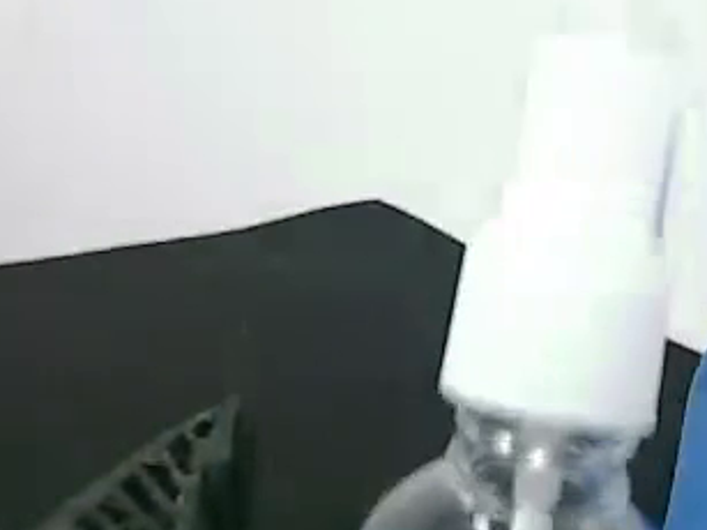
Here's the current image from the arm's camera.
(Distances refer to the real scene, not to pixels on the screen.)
How far apart, point to point, are pixel (599, 319) and pixel (252, 356)?
Answer: Straight line: 11.3 inches.
Give me the range from the camera to pixel (388, 190).
Answer: Roughly 24.7 inches.
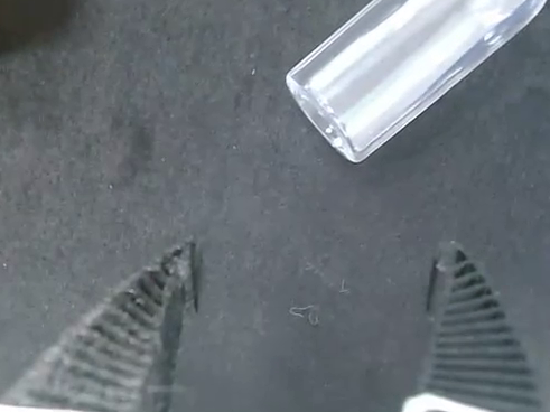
How far apart, point to point, are pixel (21, 301) and the bare bottle at (428, 34)?
Answer: Straight line: 7.8 inches.
Give me the range from the camera to the bare bottle at (428, 34).
Answer: Roughly 7.8 inches.
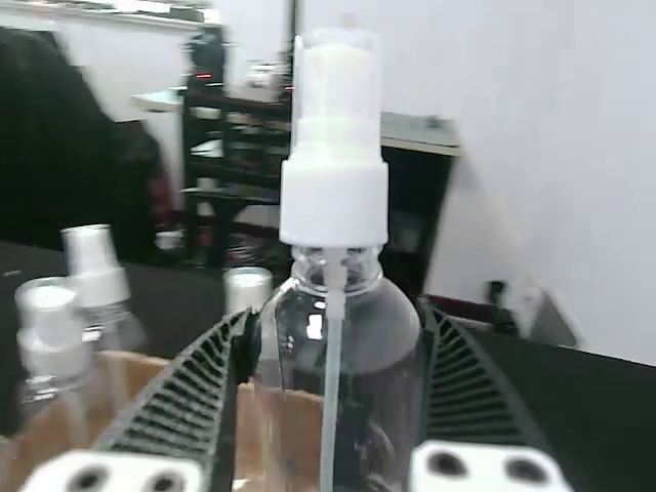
How far apart, point to point, are the capped bottle at (333, 339) and pixel (32, 432)?
Answer: Straight line: 9.0 inches.
Give me the range from the camera to the capped bottle at (333, 339).
Answer: Roughly 4.3 inches.
